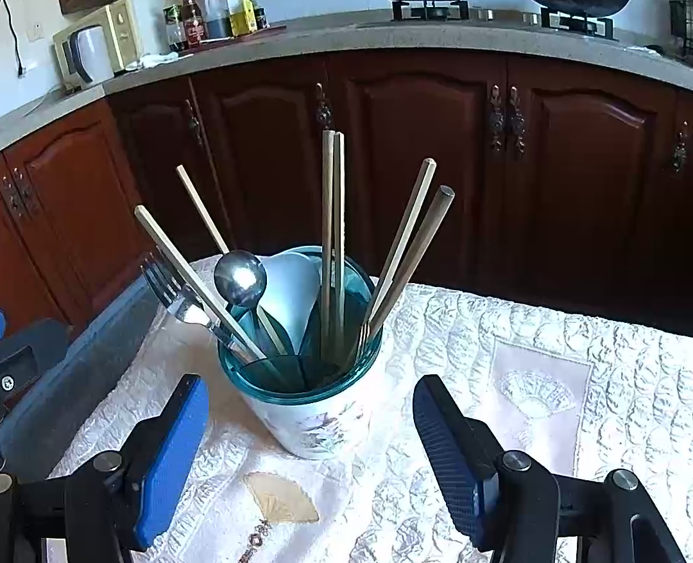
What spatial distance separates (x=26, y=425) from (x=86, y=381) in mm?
275

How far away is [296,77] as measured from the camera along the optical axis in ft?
2.748

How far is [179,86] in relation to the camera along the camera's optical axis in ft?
3.074

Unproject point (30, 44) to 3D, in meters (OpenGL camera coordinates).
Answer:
(-1.289, 1.016, -1.035)

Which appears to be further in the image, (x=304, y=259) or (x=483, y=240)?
(x=483, y=240)

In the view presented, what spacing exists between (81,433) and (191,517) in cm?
17.3

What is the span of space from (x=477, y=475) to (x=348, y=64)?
87.1 cm

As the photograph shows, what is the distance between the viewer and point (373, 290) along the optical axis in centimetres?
28.4

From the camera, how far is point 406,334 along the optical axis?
37.8cm

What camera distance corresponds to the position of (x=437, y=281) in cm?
108.0

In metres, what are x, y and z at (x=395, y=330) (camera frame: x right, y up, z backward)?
(0.048, -0.047, -0.383)

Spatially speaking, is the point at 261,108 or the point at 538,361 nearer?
the point at 538,361

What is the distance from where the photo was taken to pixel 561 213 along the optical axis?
0.816 metres

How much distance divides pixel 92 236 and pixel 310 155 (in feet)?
2.552

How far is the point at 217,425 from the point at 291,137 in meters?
0.784

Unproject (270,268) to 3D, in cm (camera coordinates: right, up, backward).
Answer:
(-5.9, 1.0, -30.5)

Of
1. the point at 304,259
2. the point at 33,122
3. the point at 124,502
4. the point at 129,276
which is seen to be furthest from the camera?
the point at 129,276

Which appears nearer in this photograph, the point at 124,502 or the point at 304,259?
the point at 124,502

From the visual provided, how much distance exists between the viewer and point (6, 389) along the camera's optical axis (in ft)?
0.297

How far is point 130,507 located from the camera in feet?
0.213

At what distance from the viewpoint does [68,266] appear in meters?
1.038

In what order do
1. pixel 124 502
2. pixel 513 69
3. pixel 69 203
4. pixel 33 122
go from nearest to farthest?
pixel 124 502 → pixel 513 69 → pixel 33 122 → pixel 69 203

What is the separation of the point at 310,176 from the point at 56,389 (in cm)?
107.0
